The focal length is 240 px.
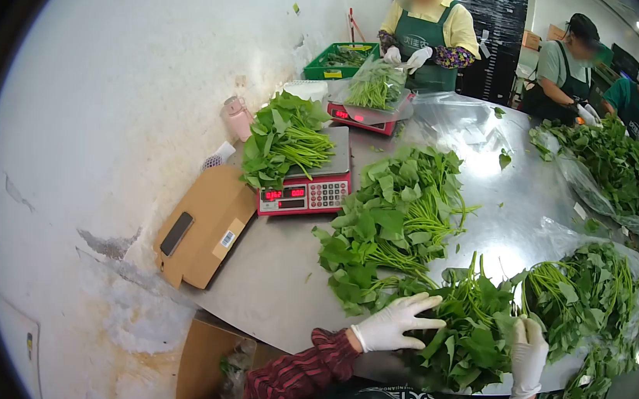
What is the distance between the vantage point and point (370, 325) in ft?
1.112

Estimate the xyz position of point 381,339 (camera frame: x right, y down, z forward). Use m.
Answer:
(0.094, 0.219, 0.317)

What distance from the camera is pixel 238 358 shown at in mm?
1124

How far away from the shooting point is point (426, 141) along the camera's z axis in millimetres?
862

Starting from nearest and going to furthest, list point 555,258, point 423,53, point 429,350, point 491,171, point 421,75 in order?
point 429,350
point 555,258
point 491,171
point 423,53
point 421,75

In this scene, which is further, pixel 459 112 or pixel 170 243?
pixel 459 112

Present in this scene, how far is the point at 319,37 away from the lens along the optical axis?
1.590 meters

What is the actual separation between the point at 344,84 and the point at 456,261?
0.857m

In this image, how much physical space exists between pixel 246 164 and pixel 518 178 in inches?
38.98

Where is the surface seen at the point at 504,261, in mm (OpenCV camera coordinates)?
(541, 178, 528)

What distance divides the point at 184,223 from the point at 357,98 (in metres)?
0.791

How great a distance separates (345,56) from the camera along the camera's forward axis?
1668 millimetres

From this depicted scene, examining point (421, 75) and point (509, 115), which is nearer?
point (509, 115)

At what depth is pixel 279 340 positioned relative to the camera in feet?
1.783

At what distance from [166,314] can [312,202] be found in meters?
0.855

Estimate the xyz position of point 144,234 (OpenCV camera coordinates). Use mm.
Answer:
(-645, 112, 687)

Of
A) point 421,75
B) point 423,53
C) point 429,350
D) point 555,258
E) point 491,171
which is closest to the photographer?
point 429,350

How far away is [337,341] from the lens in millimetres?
330

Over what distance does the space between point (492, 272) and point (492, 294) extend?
22.3 centimetres

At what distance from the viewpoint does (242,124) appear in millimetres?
1019

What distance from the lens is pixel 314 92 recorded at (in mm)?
1186

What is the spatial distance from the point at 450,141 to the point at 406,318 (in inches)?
30.48

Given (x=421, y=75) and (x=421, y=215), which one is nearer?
(x=421, y=215)
